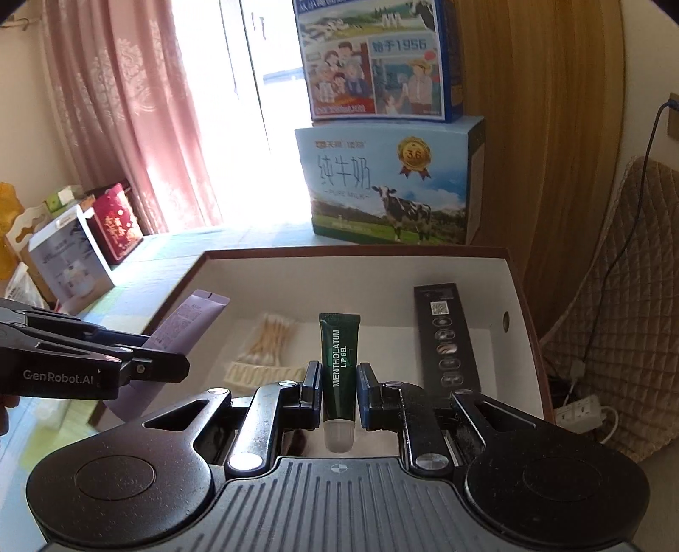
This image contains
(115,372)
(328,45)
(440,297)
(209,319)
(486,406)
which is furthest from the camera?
(328,45)

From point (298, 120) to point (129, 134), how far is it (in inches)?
36.67

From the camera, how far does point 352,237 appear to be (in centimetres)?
53.8

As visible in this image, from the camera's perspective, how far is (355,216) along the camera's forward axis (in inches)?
19.88

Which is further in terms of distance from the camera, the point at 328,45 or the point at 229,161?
the point at 229,161

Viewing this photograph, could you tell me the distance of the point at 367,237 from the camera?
0.520 metres

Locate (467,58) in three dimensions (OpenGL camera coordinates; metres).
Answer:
(0.221, 0.402, -0.398)

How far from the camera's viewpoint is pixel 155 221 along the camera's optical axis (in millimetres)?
1570

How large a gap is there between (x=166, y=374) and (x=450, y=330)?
0.226 metres

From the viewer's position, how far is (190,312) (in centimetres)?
20.2

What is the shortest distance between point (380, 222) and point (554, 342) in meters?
0.575

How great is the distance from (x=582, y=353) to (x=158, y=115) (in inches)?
76.10

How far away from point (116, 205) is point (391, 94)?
0.649 metres

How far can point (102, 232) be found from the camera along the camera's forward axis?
0.578 metres

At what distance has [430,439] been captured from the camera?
0.065m

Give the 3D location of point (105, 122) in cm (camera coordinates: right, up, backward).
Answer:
(-129.6, 95.7, -121.6)

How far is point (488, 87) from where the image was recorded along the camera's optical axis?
429 mm

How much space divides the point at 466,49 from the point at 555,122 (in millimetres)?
222

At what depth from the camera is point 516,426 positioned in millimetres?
68

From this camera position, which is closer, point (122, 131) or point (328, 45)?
point (328, 45)

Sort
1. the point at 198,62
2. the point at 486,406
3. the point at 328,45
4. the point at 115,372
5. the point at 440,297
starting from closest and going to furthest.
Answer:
the point at 486,406 < the point at 115,372 < the point at 440,297 < the point at 328,45 < the point at 198,62

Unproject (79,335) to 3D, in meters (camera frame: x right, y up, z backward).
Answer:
(-0.174, -0.028, -0.159)
